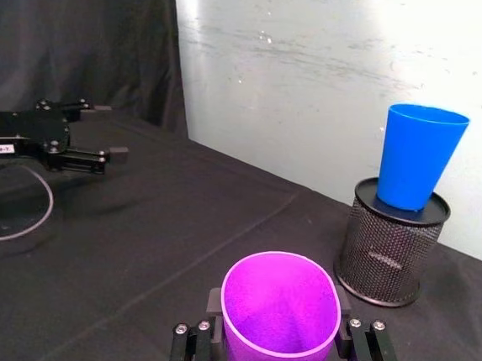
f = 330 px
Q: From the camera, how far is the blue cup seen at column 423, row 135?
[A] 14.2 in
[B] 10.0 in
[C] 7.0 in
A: B
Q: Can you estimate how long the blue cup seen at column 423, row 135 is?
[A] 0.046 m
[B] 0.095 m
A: B
